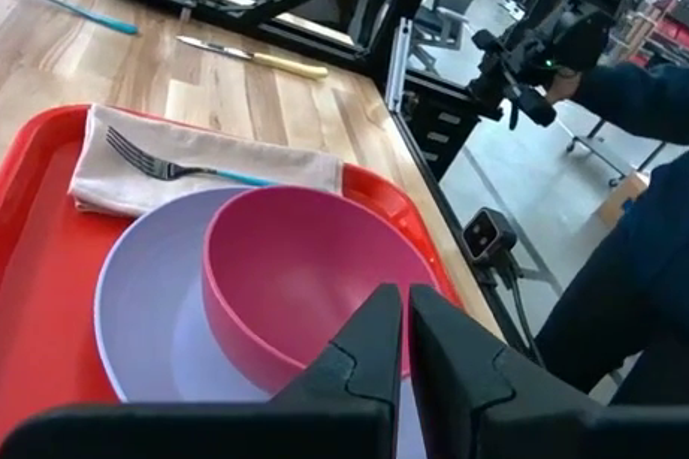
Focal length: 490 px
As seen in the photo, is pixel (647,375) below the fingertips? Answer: Yes.
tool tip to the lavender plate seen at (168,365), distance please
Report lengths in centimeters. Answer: It's 22.4cm.
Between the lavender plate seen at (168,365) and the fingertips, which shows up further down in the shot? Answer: In the shot, the lavender plate seen at (168,365) appears further down.
